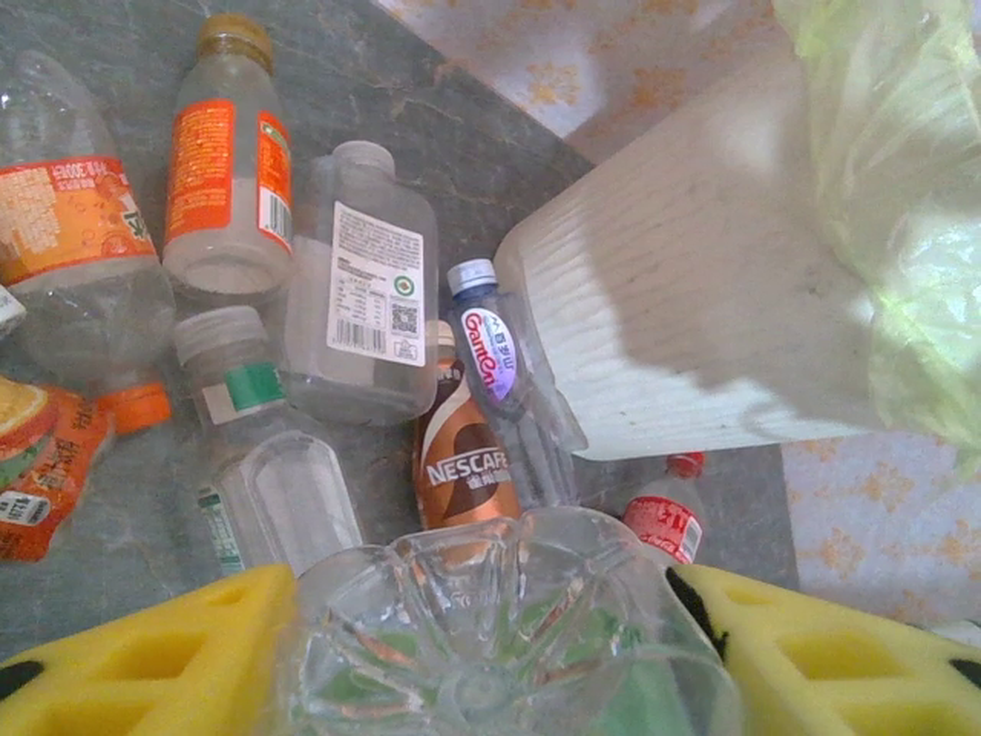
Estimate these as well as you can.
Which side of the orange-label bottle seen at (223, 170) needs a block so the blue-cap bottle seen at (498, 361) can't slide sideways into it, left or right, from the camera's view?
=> right
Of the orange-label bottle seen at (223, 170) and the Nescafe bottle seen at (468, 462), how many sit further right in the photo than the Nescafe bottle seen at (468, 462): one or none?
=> none
